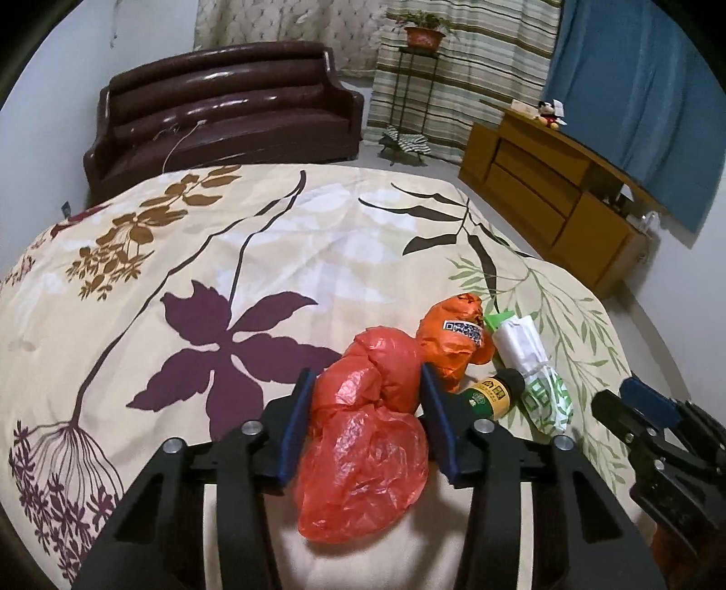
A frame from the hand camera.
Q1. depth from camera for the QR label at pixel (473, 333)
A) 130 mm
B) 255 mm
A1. A

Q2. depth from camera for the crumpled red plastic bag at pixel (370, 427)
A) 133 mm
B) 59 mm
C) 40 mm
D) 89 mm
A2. D

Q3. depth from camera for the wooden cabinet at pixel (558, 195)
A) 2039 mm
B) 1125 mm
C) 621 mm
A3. B

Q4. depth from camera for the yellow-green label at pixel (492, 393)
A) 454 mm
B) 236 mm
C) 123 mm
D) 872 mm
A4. C

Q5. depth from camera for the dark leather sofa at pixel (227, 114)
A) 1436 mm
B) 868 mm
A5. A

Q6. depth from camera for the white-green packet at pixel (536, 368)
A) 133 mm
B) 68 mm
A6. A

